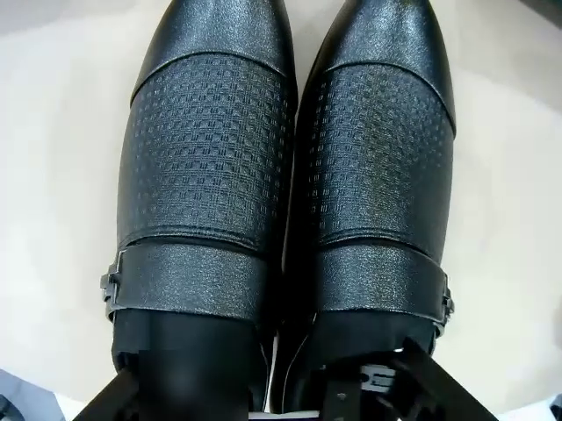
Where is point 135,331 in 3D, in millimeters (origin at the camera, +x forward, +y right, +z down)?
(92, -47, 38)

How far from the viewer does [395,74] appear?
0.119 metres

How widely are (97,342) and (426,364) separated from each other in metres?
0.221

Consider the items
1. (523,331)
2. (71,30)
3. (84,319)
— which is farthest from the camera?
(523,331)

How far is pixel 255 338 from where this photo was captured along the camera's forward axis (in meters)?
0.099

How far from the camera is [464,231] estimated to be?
0.621 feet

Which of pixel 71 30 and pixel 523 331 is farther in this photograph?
pixel 523 331

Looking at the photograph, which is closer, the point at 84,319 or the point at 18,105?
the point at 18,105

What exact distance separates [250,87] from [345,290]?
0.082 meters

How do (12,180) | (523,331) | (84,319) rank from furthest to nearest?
(523,331) → (84,319) → (12,180)

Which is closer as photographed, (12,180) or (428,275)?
(428,275)

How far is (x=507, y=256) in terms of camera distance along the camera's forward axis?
0.648 ft

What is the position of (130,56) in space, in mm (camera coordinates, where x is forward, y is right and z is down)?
(152, -85, -90)

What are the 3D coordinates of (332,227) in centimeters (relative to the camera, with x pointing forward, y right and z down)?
(11.3, 1.9, 0.4)

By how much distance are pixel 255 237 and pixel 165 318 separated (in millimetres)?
40

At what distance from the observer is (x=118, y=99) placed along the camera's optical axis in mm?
158

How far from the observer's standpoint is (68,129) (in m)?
0.160

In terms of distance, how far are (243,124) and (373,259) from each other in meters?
0.066

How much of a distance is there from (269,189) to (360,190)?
3.3 cm

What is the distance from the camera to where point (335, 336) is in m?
0.099

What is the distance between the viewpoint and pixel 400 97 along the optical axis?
0.389ft

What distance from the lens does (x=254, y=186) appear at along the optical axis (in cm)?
11.1

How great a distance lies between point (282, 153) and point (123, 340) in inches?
3.54
